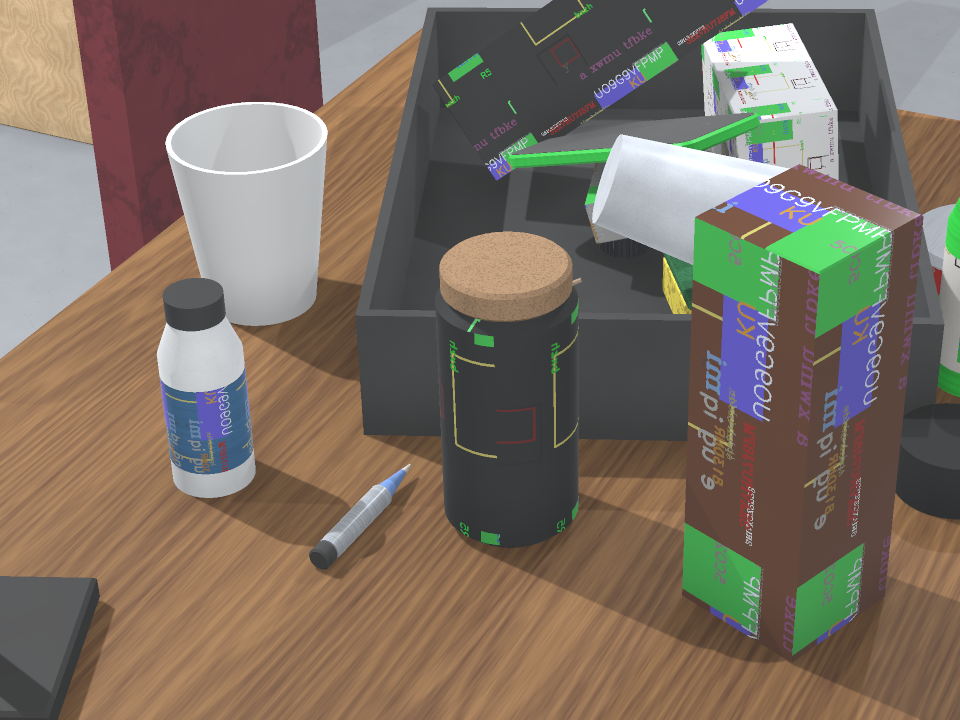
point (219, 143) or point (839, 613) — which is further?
point (219, 143)

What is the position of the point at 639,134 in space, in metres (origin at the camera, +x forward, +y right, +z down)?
(1.204, 0.093, -0.132)

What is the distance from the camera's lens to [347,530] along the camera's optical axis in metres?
1.016

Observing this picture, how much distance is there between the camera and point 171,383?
3.371 feet

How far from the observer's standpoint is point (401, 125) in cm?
124.8

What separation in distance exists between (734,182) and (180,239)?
0.375 m

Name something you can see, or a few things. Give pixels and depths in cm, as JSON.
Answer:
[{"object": "phone", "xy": [658, 131], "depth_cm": 119.9}, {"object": "box", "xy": [773, 93], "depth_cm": 125.6}]

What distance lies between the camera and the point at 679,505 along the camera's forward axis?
3.426 feet

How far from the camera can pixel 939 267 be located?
3.855 ft

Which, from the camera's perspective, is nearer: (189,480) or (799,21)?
(189,480)

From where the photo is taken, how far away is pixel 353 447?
1095 mm

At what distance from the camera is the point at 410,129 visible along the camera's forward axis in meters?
1.249

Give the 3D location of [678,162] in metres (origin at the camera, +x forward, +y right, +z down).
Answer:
(1.104, 0.106, -0.106)

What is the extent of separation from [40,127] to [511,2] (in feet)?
2.917

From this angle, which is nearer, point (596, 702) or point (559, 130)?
point (596, 702)

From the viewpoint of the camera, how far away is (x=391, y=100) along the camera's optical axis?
4.761 feet

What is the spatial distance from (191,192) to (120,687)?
324 millimetres

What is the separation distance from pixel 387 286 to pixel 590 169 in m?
0.251
